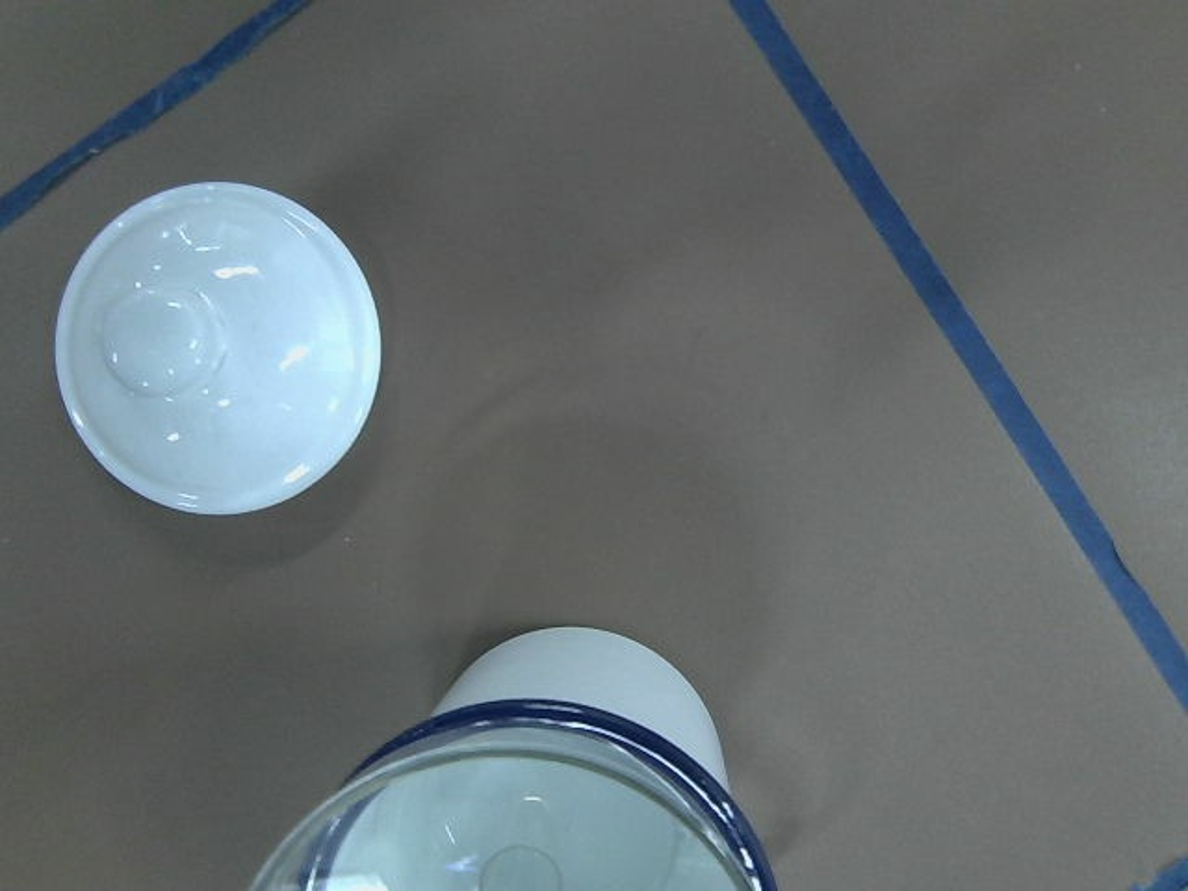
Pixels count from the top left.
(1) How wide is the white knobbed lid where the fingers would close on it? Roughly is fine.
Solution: 11 centimeters
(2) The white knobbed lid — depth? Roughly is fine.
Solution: 25 centimeters or so.
